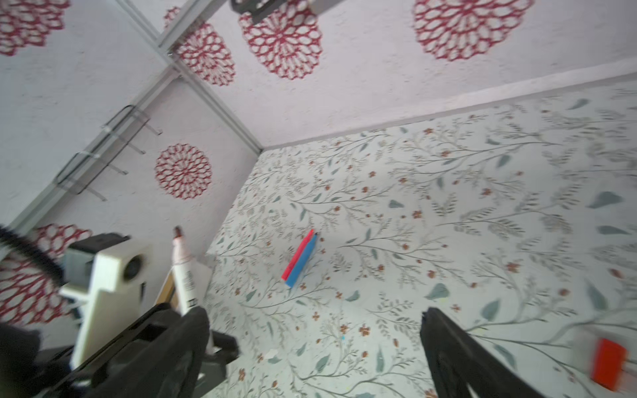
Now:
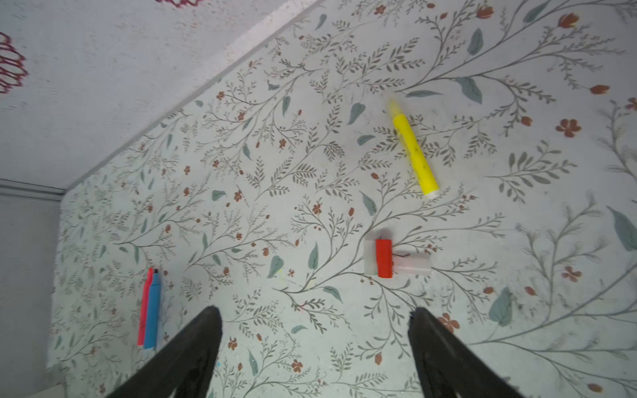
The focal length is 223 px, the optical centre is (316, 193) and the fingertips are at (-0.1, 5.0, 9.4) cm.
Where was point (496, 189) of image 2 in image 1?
out of view
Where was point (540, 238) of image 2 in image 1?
out of view
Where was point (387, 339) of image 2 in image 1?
out of view
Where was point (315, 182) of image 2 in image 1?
[517, 242]
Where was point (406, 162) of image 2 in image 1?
out of view
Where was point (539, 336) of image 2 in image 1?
out of view
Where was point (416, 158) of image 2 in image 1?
out of view
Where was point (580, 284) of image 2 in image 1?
out of view
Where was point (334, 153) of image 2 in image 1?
[557, 226]
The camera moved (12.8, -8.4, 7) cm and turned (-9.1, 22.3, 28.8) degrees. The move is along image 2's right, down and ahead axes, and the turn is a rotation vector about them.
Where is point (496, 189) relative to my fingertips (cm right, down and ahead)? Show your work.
Same point in image 1: out of view, so can't triangulate
Depth by eye ≈ 22.2 cm
Right of the camera = (x − centre x) × depth ÷ focal length = (496 − 316) × 22.2 ÷ 223 = 17.9 cm
Down from the camera = (y − centre y) × depth ÷ focal length = (189 − 193) × 22.2 ÷ 223 = -0.4 cm
From the fingertips = (right, down, depth) − fingertips = (17.9, -0.4, 22.2) − (-0.1, 5.0, 9.4) = (18.0, -5.4, 12.8) cm
Between the fingers? no
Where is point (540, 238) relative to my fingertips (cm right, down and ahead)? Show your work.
Same point in image 1: out of view, so can't triangulate
Depth by eye ≈ 20.2 cm
Right of the camera ≈ 20.4 cm
Down from the camera ≈ 3.9 cm
From the fingertips = (right, down, depth) − fingertips = (20.4, 3.9, 20.2) − (-0.1, 5.0, 9.4) = (20.5, -1.1, 10.8) cm
Between the fingers? no
